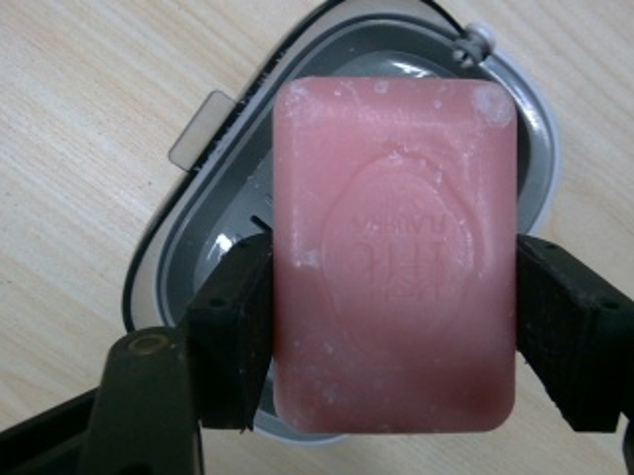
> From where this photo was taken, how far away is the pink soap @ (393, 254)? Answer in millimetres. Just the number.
76
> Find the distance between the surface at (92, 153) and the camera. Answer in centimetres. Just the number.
17
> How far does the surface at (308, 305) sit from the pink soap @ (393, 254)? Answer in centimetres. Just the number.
2
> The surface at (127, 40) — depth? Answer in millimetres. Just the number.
164
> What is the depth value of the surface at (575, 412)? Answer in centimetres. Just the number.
7
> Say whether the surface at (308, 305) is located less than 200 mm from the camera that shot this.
yes
